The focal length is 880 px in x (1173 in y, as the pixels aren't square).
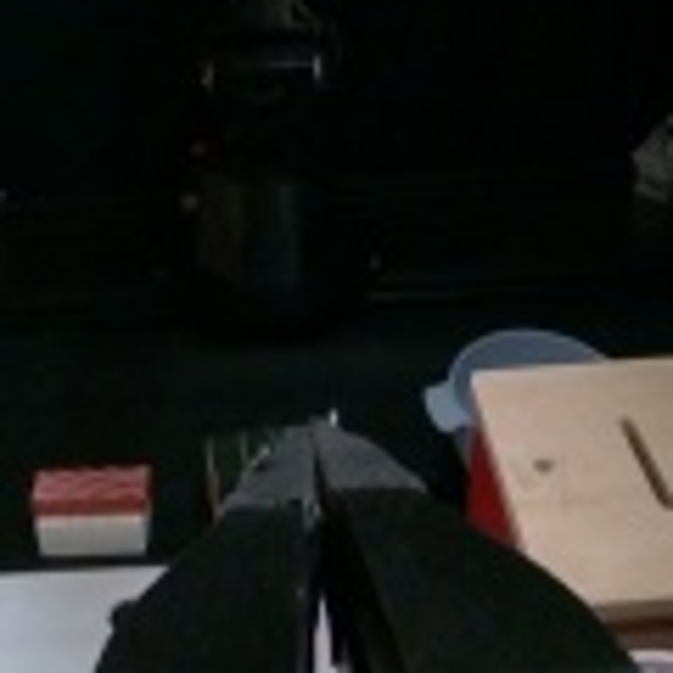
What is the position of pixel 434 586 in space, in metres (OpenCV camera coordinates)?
(0.010, 0.019, 0.091)

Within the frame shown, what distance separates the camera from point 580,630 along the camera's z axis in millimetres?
84

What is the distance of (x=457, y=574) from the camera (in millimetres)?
93

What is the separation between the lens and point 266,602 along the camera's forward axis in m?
0.089

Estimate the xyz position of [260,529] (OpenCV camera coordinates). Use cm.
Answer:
(-0.9, 1.7, 10.3)

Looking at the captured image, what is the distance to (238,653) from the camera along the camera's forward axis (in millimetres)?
81

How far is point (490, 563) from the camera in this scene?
0.095m

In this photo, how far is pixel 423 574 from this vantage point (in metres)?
0.093

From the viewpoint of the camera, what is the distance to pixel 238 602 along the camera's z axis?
0.088 m

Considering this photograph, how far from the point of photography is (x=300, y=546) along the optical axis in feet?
0.330
